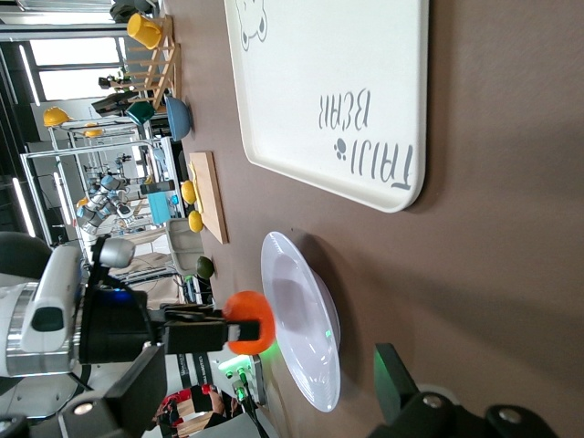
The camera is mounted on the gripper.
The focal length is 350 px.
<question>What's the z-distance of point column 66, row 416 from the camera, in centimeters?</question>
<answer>About 9.8 cm</answer>
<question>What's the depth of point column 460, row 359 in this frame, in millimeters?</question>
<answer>About 233 mm</answer>
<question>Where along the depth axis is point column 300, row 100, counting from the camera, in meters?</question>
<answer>About 0.361 m</answer>
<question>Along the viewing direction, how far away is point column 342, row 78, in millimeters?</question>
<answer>About 286 mm</answer>
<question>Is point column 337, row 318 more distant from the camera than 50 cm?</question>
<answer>No</answer>
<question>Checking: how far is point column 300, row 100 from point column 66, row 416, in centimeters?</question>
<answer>About 32.5 cm</answer>
